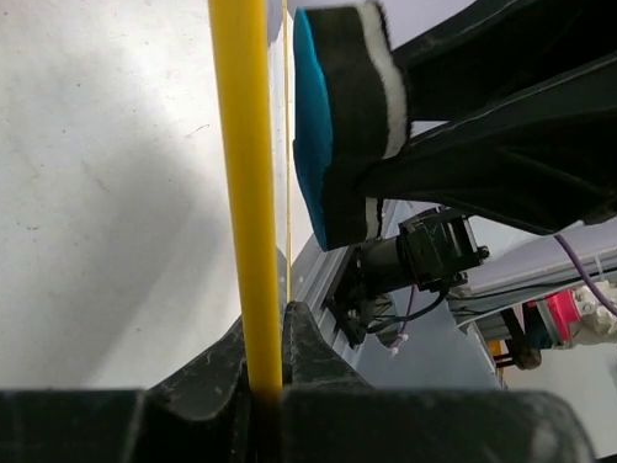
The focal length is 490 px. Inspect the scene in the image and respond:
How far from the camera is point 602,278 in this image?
77.8cm

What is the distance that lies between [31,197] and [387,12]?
23.72 inches

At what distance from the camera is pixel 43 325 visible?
0.25 m

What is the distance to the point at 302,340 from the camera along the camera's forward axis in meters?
0.11

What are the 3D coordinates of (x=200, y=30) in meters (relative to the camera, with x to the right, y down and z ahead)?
(-0.108, -0.200, 0.488)

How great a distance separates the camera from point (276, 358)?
0.08 metres

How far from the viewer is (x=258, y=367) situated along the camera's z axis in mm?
80

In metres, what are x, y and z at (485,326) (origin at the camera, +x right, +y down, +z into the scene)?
(0.405, 0.219, 1.101)

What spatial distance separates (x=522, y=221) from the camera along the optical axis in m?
0.16

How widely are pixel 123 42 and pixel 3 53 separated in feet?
0.36

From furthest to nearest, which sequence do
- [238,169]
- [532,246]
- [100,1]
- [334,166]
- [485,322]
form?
[485,322] > [532,246] > [100,1] > [334,166] > [238,169]

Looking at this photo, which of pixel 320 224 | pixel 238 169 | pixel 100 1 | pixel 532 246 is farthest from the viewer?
pixel 532 246

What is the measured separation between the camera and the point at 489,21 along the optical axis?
13.4cm

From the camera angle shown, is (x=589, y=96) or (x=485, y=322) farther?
(x=485, y=322)

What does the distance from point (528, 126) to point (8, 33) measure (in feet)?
1.03

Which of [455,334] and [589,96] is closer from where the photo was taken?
[589,96]

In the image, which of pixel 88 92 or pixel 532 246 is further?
pixel 532 246

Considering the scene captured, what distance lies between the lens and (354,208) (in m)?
0.14

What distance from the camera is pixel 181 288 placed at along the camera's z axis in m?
0.35

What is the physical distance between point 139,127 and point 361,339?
12.73 inches

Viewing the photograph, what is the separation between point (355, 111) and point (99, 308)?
0.24 m

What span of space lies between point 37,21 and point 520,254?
78.5 centimetres

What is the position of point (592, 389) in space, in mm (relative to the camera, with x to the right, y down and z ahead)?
(1625, 904, 2727)
